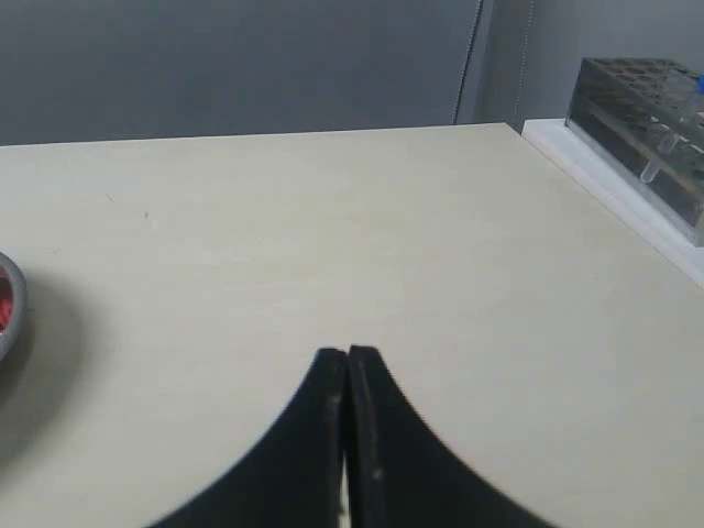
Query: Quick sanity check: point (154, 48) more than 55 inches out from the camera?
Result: No.
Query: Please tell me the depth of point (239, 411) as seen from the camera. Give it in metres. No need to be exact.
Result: 0.33
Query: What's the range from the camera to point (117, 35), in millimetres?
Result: 802
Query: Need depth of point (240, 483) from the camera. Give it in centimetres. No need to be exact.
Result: 7
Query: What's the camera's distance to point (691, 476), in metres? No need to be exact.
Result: 0.31
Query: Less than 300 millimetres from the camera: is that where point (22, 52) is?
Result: No.
